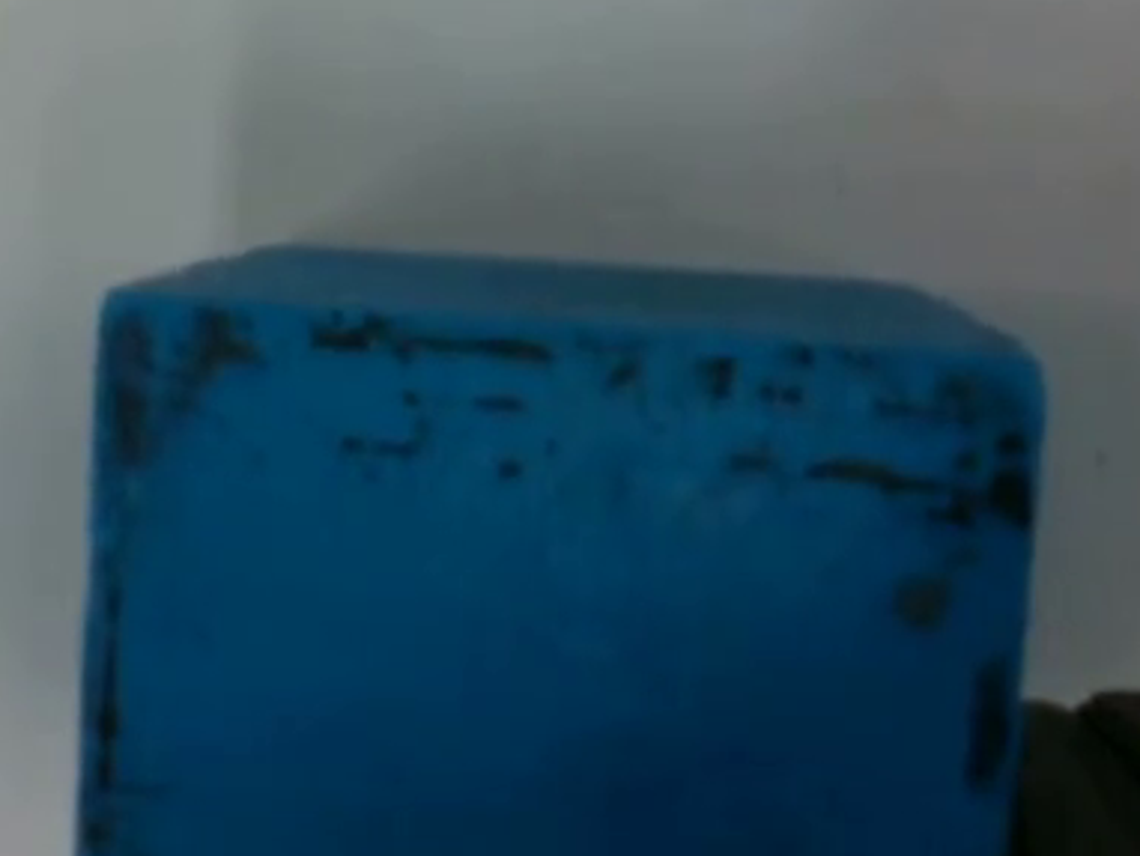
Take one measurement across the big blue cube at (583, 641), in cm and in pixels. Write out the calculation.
Physical size: about 5.0 cm
Endpoints: (87, 619), (1023, 661)
Size in the image = sqrt((1023 - 87)^2 + (661 - 619)^2) = 937 px
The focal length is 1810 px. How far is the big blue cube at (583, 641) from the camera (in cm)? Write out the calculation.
Distance from the camera = focal length * physical size / size in the image = 1810 * 5.0 / 937 = 9.7 cm
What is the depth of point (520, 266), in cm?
13.8
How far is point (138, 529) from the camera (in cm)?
10.0
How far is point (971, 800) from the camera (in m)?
0.094
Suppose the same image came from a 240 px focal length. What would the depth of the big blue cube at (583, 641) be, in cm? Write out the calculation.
Distance from the camera = focal length * physical size / size in the image = 240 * 5.0 / 937 = 1.3 cm
